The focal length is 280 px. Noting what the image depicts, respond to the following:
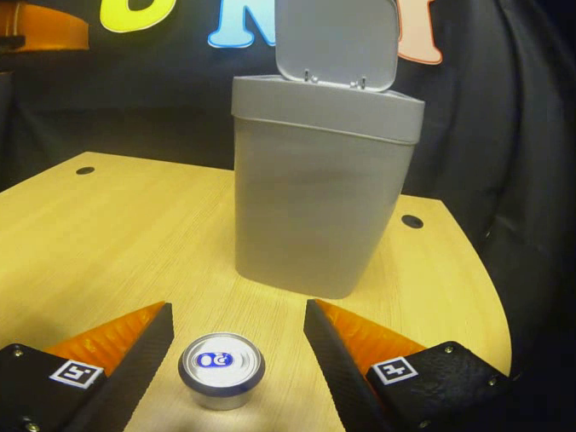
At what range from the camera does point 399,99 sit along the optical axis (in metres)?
0.20

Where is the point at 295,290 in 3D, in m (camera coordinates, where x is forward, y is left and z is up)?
(0.359, -0.013, -0.116)

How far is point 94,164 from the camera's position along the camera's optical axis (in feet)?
2.01

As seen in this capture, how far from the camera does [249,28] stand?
503mm

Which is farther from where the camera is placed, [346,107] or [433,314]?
[433,314]

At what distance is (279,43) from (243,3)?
31.9 centimetres

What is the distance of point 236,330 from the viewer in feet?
0.95

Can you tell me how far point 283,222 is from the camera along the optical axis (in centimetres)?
30.2

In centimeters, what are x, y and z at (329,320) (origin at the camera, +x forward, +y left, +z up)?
(12.8, -2.3, -6.1)

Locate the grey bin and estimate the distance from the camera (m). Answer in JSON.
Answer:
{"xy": [319, 192], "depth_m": 0.270}

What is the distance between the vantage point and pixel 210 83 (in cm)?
58.2

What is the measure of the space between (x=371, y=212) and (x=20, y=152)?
999mm

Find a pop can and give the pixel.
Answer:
(221,369)

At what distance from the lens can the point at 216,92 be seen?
1.953 feet

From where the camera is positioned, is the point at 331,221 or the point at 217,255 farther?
the point at 217,255

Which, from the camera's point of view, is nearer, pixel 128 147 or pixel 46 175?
pixel 46 175

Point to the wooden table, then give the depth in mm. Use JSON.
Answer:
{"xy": [86, 243], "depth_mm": 354}

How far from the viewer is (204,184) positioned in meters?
0.60

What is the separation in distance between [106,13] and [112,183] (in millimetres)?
586

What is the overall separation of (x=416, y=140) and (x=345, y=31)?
0.24 meters
